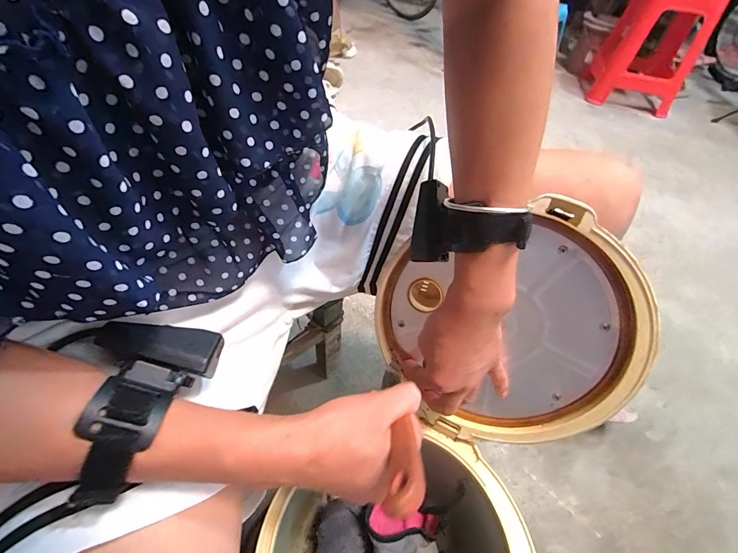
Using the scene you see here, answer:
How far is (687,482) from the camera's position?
2.000 ft

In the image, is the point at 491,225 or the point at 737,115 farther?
the point at 737,115

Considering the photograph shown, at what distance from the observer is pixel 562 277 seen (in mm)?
330

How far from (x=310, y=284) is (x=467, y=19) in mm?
253

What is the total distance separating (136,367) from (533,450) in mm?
646

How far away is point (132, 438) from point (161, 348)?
0.192 feet

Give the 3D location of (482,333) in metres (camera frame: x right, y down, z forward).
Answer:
(0.095, 0.048, 0.291)

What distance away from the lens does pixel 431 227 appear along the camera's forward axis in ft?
0.976

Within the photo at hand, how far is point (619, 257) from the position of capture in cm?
29.6

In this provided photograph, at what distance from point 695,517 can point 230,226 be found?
830 millimetres

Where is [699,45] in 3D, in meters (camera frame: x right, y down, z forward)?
(1.518, -1.061, 1.610)

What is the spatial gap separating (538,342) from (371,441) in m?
0.216

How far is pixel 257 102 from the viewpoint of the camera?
193 mm

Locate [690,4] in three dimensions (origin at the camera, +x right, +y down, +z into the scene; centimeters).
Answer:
(131.2, -111.1, 143.1)

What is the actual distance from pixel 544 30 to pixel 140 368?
308 mm

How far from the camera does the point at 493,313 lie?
0.280 metres

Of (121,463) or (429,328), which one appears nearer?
(121,463)

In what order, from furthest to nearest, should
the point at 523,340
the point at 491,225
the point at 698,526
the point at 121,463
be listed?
the point at 698,526, the point at 523,340, the point at 491,225, the point at 121,463

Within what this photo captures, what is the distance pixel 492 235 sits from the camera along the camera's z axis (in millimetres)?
246

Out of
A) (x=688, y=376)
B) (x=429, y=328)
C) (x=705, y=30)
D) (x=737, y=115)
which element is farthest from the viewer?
(x=737, y=115)

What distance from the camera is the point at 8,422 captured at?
16.5cm

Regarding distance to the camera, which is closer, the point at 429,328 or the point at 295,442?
the point at 295,442

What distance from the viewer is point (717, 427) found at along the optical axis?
675 mm
